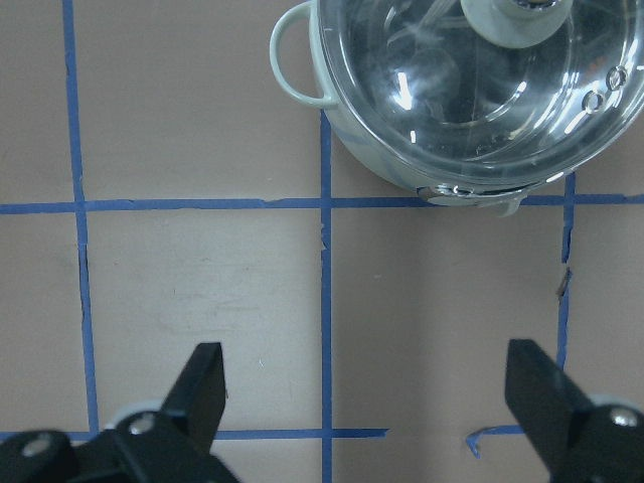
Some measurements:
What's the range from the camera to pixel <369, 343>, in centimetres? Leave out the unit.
45.4
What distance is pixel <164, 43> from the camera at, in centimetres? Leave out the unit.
42.6
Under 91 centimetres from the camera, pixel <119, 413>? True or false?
True
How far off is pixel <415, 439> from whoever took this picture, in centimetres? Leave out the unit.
46.3
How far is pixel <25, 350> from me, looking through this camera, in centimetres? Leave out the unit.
44.9
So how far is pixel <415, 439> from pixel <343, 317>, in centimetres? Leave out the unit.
14.1
